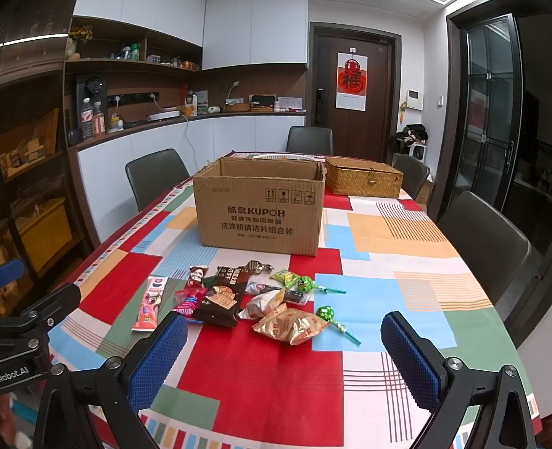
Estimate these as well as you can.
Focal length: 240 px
what is distance of the surface at 305,127 to the camera
[cm] Say it as you would aloud.
Answer: one hundred eighty-four centimetres
How far away does the surface at 230,193 sit from the point where this was shot, in cm? Say it as you would aloud.
Answer: thirty-nine centimetres
Give me the depth of the surface at 216,401. [cm] Say it as you would aloud.
Answer: nineteen centimetres
camera to the surface at 364,226 distance pls
[cm] Say it as you would aloud.
Answer: fifty-four centimetres
Compared with the surface at 255,265, is the surface at 457,83 closer to the camera? Reply YES or NO.
Answer: NO
Let me know the depth of the surface at 263,442. [cm] Say it as you would aloud.
Answer: fifteen centimetres
